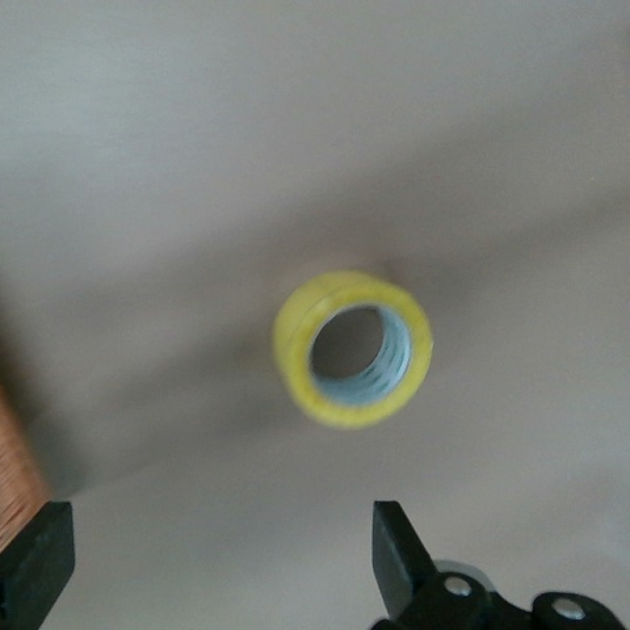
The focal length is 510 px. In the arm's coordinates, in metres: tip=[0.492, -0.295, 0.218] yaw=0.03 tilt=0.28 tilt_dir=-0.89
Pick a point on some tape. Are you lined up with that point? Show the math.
Tape: pixel (353, 348)
Where the gripper would land: (189, 314)
Gap right in the picture ~ 0.128 m
Gap up in the picture ~ -0.037 m
Picture right, in the arm's axes = (cos(yaw), sin(yaw)) = (cos(0.03), sin(0.03)) = (1.000, 0.030)
Picture up, in the arm's axes = (-sin(yaw), cos(yaw)) = (-0.030, 1.000)
Move = gap right * picture right + gap up * picture up = 0.128 * (1.000, 0.030) + (-0.037) * (-0.030, 1.000) = (0.129, -0.033) m
Target = tip + move = (0.492, -0.295) + (0.129, -0.033) = (0.621, -0.328) m
Distance to move = sqrt(0.129**2 + (-0.033)**2) = 0.133 m
Lined up (within 0.02 m)? 0.133 >= 0.02, so no
